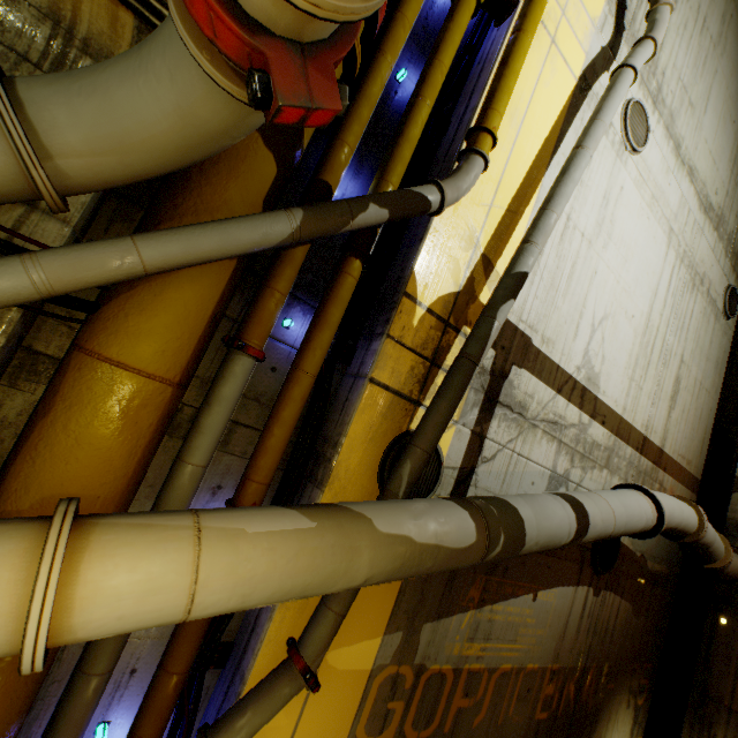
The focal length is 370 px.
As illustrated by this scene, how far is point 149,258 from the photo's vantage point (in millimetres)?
2182

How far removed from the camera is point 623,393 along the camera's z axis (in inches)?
247

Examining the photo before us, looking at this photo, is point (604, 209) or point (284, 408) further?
point (604, 209)

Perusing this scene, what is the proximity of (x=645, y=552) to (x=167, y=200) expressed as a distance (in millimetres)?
9398

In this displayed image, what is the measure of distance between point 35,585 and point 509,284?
157 inches

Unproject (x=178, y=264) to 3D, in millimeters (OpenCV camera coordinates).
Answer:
(-1194, -653, 2309)

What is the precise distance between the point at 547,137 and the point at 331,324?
397 cm

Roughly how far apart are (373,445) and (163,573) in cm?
221

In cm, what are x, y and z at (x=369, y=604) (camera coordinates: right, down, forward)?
(1, 236, 369)

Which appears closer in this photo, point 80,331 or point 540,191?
point 80,331

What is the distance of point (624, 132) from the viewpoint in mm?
5730

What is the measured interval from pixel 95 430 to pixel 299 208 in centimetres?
197

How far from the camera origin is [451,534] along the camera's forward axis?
2.53 m

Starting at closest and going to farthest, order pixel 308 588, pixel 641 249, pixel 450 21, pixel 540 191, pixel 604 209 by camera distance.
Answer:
pixel 308 588 < pixel 450 21 < pixel 540 191 < pixel 604 209 < pixel 641 249

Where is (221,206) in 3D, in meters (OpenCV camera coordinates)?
(-1.00, -1.10, 2.50)

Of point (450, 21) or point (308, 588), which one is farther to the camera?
point (450, 21)

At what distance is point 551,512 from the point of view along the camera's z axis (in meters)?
3.25

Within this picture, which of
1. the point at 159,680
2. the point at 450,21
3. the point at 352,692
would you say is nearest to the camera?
the point at 159,680

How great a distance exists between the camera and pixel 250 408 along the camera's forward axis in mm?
3395

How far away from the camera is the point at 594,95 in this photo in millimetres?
5289

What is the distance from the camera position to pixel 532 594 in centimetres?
518

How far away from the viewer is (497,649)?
4.84 meters

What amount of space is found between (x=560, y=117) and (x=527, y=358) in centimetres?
324
